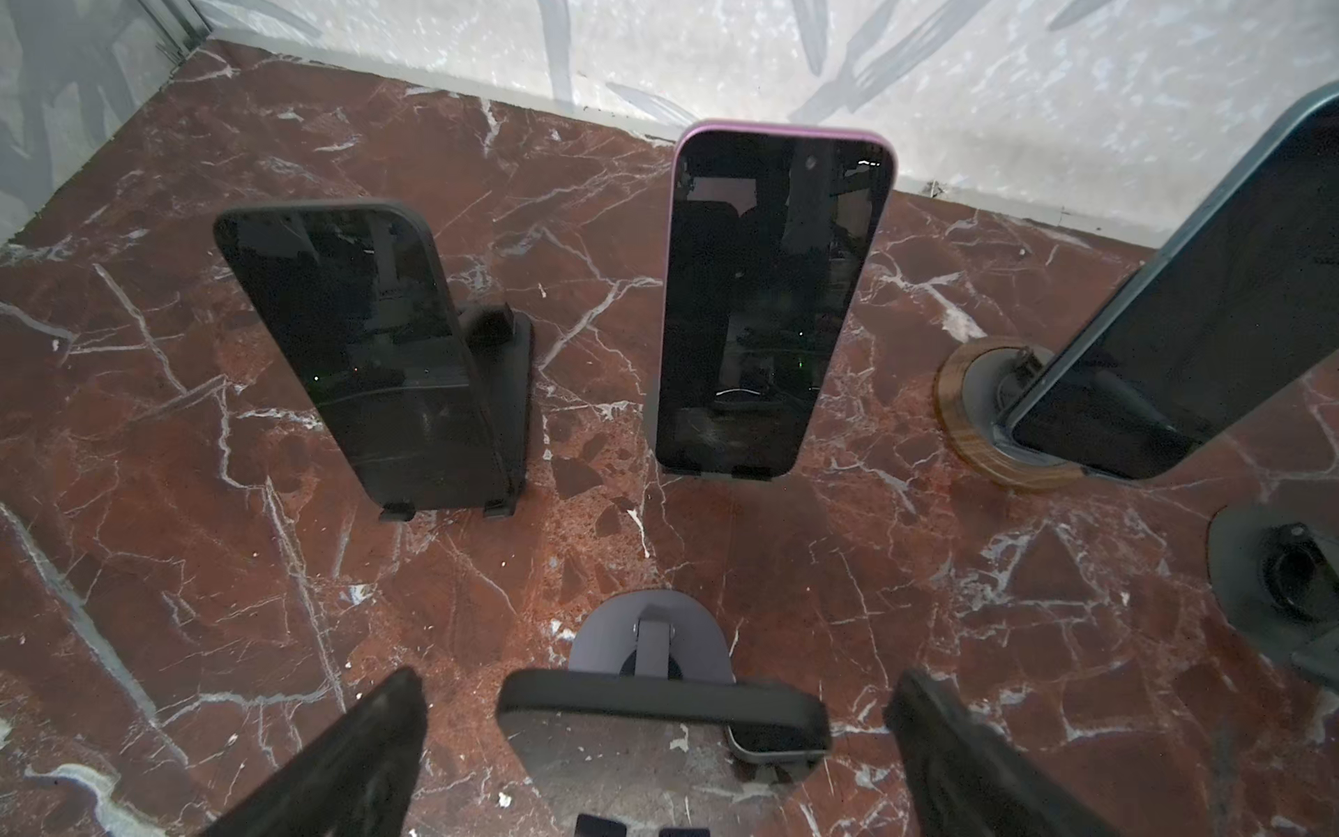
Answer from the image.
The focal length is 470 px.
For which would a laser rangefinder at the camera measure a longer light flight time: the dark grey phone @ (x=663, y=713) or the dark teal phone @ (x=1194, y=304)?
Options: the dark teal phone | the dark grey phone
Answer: the dark teal phone
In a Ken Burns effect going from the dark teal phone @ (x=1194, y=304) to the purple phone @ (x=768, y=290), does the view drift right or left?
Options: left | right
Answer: left
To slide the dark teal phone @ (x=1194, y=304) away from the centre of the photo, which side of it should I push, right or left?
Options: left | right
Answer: left
